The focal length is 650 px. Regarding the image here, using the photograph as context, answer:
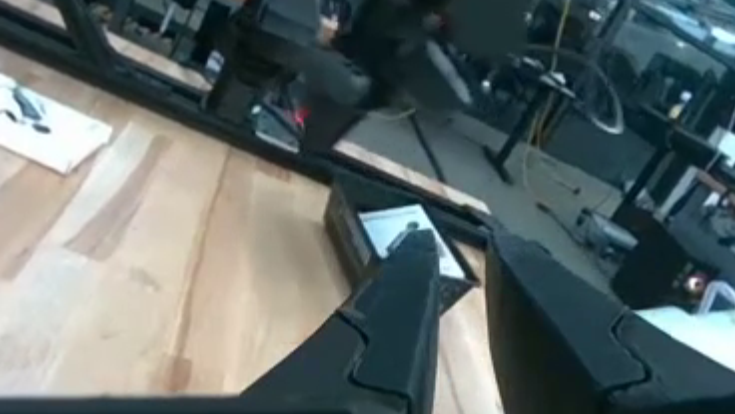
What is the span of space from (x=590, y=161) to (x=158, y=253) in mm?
4580

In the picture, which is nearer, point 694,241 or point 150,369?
point 150,369

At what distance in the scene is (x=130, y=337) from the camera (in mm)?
399

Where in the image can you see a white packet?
[400, 227]

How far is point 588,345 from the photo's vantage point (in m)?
0.07

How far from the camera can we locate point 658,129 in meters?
4.55

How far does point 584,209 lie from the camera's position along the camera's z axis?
434.1 cm

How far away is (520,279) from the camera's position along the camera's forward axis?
8.7 centimetres

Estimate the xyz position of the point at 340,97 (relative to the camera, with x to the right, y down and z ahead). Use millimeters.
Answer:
(-20, -85, 504)

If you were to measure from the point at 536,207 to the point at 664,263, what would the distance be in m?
0.94

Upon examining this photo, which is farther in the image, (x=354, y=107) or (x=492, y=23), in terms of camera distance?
(x=354, y=107)

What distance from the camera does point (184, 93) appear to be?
2.367 ft

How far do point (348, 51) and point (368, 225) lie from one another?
161 mm

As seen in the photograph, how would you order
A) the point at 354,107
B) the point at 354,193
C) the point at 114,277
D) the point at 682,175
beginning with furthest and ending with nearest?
the point at 682,175 > the point at 354,193 > the point at 354,107 > the point at 114,277

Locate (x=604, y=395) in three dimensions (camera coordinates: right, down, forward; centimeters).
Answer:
(2.3, 1.8, 6.2)

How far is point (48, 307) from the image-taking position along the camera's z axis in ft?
1.28

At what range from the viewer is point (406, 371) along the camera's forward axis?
6.4cm

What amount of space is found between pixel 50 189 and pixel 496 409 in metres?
0.37
